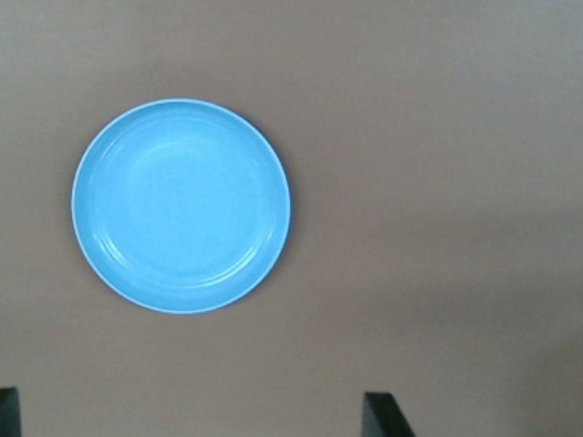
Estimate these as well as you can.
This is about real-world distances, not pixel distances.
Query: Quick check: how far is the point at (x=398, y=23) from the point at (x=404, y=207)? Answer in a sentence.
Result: I'd say 17.0 cm.
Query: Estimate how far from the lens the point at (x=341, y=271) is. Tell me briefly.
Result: Depth: 57.3 cm.
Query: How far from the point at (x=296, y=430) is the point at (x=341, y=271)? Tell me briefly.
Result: About 17.3 cm apart.
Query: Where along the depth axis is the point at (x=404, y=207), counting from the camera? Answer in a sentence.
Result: I'd estimate 56.5 cm.
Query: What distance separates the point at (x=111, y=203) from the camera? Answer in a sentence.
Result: That's 53.4 cm.
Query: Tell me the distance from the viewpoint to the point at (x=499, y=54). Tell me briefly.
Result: Roughly 54.2 cm.
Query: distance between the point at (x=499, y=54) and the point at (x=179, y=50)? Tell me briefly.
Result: 29.2 cm or so.
